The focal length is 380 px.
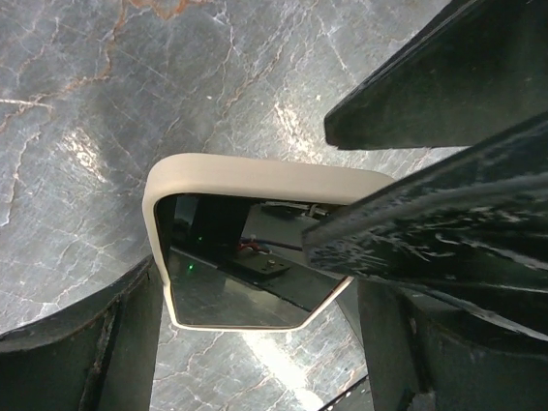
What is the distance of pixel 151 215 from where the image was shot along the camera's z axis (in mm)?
101

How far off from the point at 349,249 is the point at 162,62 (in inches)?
5.83

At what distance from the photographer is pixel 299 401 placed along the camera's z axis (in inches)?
11.71

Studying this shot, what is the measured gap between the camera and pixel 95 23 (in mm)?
174

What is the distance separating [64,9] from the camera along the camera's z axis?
0.169m

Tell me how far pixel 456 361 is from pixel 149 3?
0.622ft

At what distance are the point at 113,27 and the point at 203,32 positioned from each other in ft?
0.138

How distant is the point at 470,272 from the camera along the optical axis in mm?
85

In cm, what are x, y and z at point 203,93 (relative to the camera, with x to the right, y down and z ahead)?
(-3.7, -5.9, 20.0)

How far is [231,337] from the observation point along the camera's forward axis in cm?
25.6

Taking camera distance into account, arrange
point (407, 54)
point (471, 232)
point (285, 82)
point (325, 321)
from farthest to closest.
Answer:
point (325, 321)
point (285, 82)
point (407, 54)
point (471, 232)

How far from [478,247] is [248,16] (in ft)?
0.545

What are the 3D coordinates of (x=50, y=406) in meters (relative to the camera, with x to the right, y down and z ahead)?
(-0.039, 0.035, 0.064)

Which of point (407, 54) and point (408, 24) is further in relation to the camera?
point (408, 24)

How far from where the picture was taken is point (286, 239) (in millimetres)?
120

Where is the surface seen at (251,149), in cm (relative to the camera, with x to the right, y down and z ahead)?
(-1.3, -3.2, 21.8)

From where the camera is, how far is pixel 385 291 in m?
0.111

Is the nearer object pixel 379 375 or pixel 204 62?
pixel 379 375

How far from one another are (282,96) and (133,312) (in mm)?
150

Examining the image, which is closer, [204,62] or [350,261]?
[350,261]

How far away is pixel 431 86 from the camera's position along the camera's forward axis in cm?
10.2

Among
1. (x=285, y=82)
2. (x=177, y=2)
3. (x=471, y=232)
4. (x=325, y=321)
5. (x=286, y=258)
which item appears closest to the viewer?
(x=471, y=232)

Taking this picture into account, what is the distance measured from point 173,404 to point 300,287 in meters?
0.176
